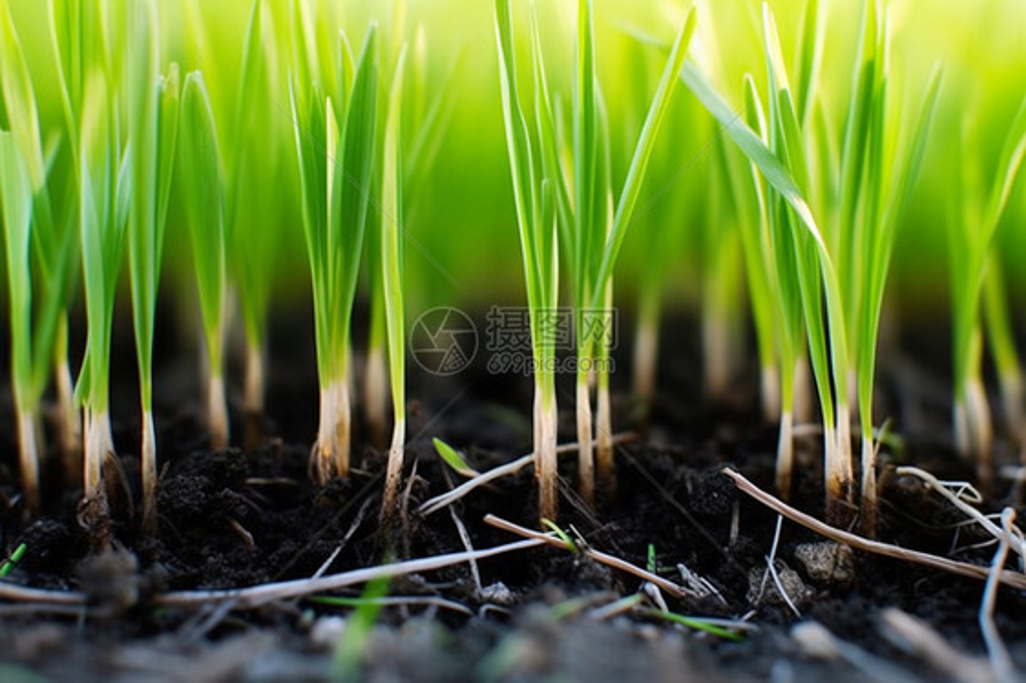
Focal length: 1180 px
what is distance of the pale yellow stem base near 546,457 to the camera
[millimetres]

226 millimetres

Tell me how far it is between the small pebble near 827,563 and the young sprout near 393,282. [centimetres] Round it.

10 centimetres

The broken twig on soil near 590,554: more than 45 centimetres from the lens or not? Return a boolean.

False

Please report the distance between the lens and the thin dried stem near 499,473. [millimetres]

231 millimetres

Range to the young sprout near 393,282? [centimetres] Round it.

22 centimetres

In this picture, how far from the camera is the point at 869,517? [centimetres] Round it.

22 centimetres

